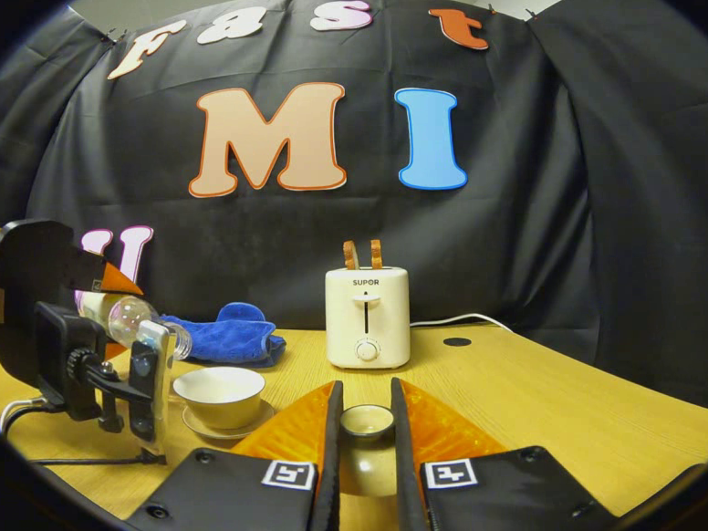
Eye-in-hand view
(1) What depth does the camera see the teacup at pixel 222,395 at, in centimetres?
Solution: Around 26 cm
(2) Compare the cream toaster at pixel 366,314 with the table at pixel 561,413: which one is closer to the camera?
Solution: The table
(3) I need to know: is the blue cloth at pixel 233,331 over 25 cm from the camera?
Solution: Yes
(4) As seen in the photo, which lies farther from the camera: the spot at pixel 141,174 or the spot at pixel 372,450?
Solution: The spot at pixel 141,174
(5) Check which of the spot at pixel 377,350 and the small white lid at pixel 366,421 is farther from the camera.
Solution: The spot at pixel 377,350
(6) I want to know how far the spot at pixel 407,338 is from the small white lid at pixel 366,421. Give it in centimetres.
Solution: Around 35 cm
